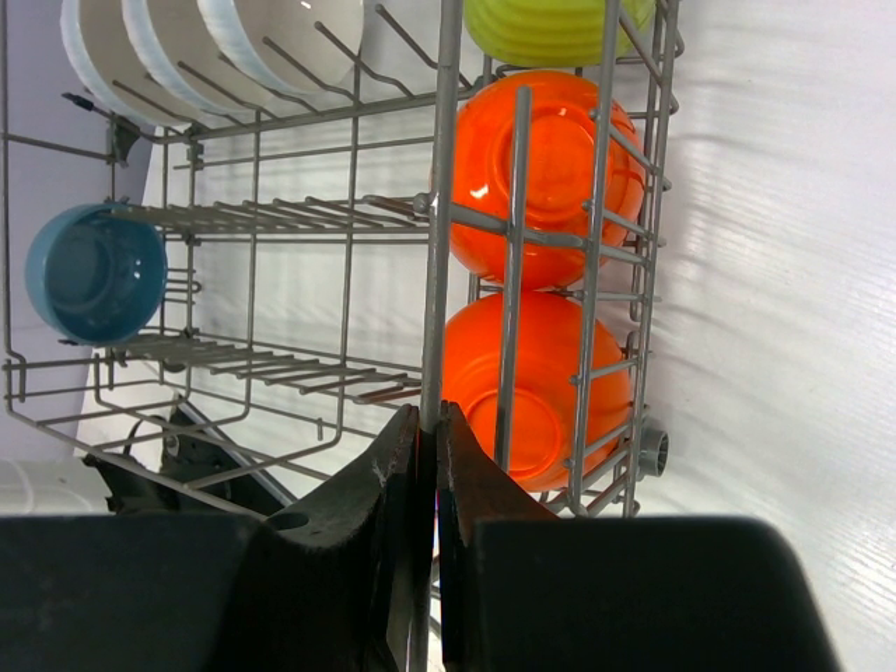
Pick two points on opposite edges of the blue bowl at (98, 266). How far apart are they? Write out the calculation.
True size ≈ 11.2 cm
Edge pixels: (41, 232), (153, 313)
Size in the image = √((153 − 41)² + (313 − 232)²) = 138 px
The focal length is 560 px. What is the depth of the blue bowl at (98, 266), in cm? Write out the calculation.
Depth = focal length × true size ÷ size in the image = 560 × 11.2 ÷ 138 = 45.4 cm
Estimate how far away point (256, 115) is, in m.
0.434
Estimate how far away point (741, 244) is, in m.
0.296
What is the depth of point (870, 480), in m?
0.275
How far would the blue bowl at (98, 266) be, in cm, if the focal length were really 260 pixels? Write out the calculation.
Depth = focal length × true size ÷ size in the image = 260 × 11.2 ÷ 138 = 21.1 cm
